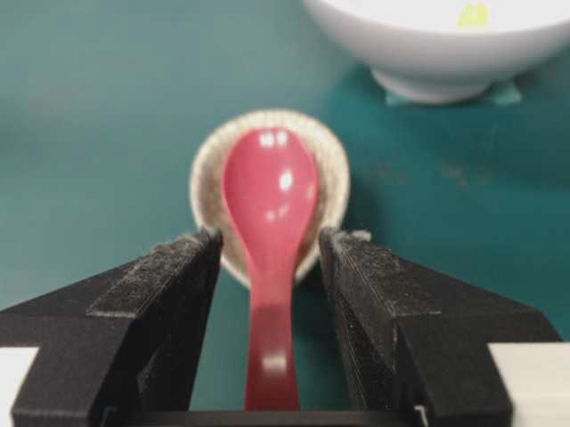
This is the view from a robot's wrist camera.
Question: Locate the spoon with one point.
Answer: column 266, row 213

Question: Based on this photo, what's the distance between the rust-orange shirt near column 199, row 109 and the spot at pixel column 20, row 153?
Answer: not in this picture

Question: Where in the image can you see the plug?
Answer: not in frame

